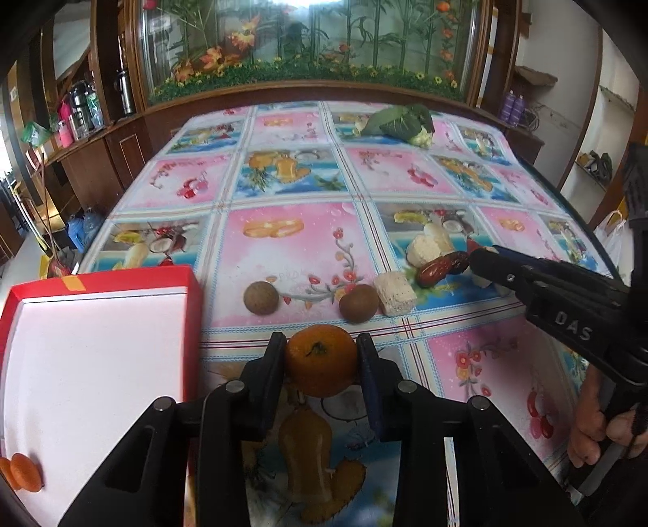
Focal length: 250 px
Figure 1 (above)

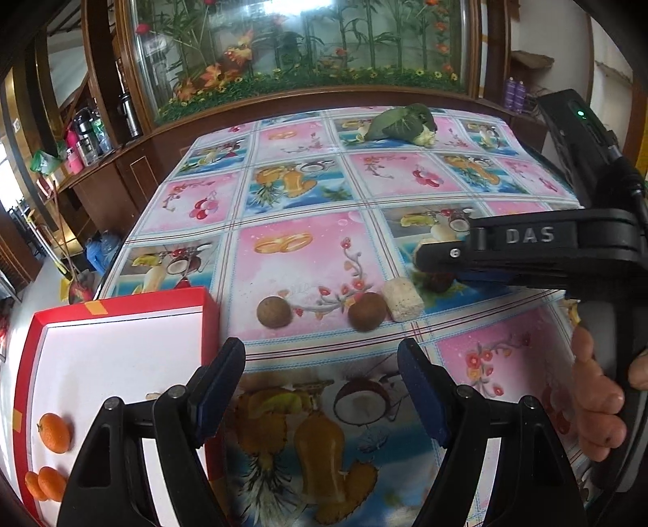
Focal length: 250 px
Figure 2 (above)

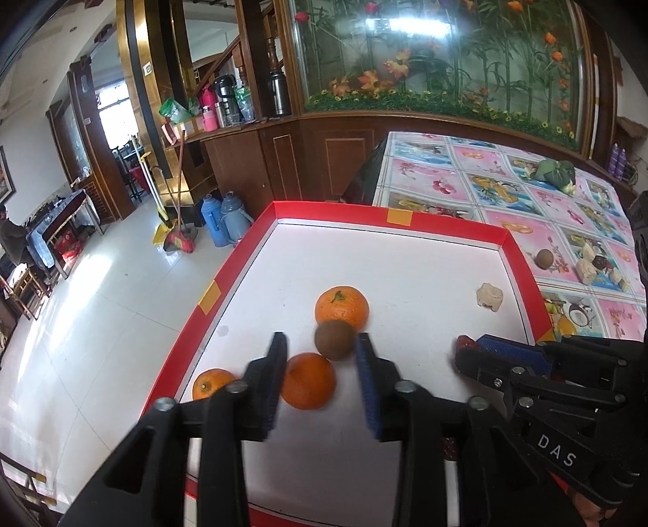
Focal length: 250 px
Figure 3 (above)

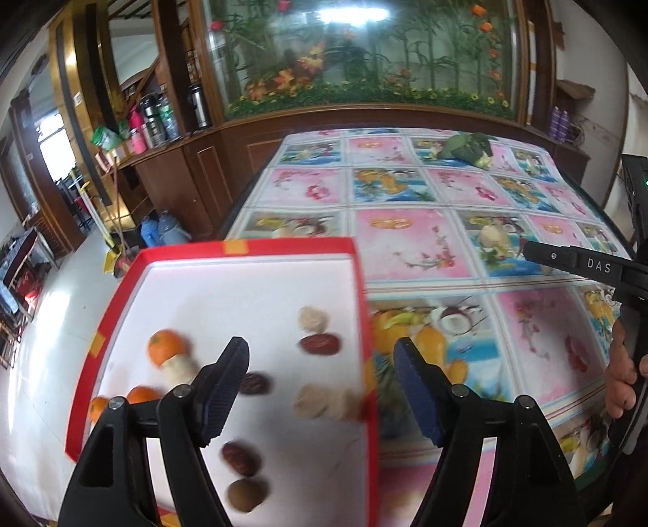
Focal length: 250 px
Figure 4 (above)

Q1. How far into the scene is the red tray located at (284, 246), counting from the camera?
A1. About 0.251 metres

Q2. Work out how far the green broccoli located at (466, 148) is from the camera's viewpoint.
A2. About 0.408 metres

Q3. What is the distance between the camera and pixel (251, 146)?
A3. About 1.232 metres

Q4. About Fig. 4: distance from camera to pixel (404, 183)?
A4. About 0.377 metres

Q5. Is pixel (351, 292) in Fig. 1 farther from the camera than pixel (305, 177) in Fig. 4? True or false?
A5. False

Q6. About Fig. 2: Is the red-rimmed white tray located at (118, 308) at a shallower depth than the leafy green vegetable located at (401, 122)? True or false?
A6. True

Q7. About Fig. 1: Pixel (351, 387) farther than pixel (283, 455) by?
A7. About 0.027 metres

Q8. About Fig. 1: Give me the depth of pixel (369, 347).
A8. About 0.104 metres

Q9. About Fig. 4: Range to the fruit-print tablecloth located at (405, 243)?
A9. About 0.277 metres

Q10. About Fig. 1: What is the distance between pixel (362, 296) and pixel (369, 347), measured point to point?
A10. About 0.052 metres

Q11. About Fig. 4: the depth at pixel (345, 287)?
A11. About 0.233 metres

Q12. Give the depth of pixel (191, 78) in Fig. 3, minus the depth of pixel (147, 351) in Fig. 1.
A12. 1.177 metres

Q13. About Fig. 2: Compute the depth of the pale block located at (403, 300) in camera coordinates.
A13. About 0.153 metres

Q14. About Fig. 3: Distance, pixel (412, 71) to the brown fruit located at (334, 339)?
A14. About 1.425 metres

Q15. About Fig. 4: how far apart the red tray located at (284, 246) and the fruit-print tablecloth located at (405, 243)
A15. About 0.138 metres

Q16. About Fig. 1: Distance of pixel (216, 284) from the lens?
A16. About 0.178 metres

